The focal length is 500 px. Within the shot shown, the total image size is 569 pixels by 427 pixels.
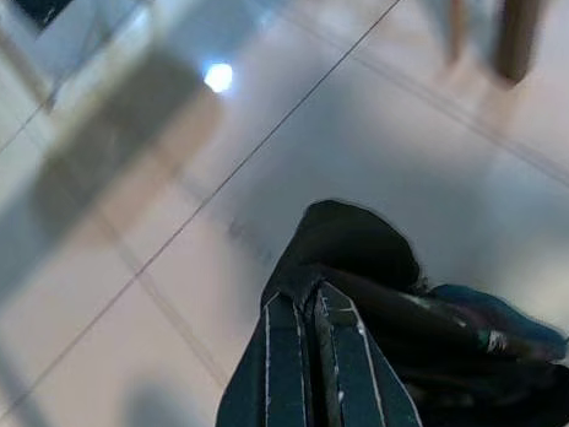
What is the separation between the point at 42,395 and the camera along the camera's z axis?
92.3 centimetres

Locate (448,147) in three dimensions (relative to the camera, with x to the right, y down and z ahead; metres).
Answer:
(0.270, -0.109, 0.837)

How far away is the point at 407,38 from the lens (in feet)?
3.049

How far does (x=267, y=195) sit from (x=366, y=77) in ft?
0.925

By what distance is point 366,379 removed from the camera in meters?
0.075

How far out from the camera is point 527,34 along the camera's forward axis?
757 millimetres

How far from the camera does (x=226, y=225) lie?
0.917 m

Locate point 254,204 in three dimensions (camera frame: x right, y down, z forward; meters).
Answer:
(-0.057, -0.017, 0.912)

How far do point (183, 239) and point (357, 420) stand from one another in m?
0.895

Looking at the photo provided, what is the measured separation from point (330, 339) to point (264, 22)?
1.075 metres

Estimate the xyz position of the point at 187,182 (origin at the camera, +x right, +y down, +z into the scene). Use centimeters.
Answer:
(-19.4, -6.2, 98.4)

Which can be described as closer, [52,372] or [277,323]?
[277,323]

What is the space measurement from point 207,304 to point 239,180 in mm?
238

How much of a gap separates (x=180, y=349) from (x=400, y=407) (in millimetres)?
839

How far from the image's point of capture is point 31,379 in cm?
94.4

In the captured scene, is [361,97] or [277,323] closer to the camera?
[277,323]

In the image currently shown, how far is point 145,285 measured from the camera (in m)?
0.933

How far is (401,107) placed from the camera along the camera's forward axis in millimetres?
885

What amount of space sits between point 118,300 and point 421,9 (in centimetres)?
78.9

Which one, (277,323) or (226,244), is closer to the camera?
(277,323)

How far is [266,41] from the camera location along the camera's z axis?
104.6 cm
